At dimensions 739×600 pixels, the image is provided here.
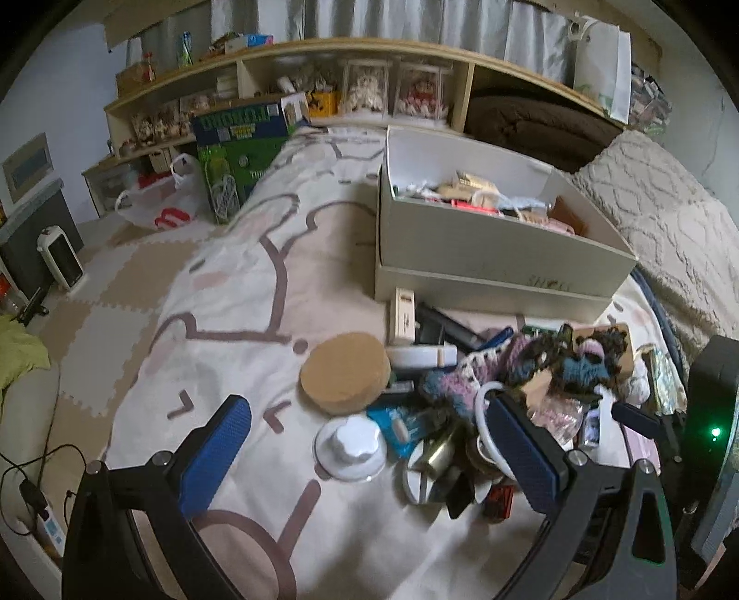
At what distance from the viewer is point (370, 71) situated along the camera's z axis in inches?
25.25

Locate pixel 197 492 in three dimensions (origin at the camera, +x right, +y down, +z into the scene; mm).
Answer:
(-50, 52, 60)

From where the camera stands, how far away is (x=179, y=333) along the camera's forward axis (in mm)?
226

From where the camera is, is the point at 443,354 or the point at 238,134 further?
the point at 238,134

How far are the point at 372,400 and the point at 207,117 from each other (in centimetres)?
74.5

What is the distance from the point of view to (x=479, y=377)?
0.192 meters

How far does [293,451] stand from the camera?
17.5cm

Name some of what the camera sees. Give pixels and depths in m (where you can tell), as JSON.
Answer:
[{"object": "white shoe box", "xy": [503, 258], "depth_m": 0.234}, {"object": "textured beige blanket", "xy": [669, 207]}, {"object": "white knob-shaped lid", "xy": [350, 445], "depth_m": 0.160}, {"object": "green carton", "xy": [240, 143], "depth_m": 0.570}, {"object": "plastic bag", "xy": [161, 203], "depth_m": 0.662}, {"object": "patterned bedspread", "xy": [240, 295], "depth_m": 0.264}]

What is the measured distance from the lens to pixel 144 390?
0.642ft

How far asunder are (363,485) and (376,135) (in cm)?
67.0

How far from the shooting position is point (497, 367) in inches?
7.65

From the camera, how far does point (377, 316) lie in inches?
10.64

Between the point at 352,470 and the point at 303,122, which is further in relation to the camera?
the point at 303,122

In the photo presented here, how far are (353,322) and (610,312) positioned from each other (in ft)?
1.204

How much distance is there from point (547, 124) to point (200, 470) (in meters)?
0.960

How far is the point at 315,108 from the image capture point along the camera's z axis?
28.54 inches

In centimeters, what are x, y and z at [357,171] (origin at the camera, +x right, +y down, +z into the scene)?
(-1.8, -27.2, 48.3)
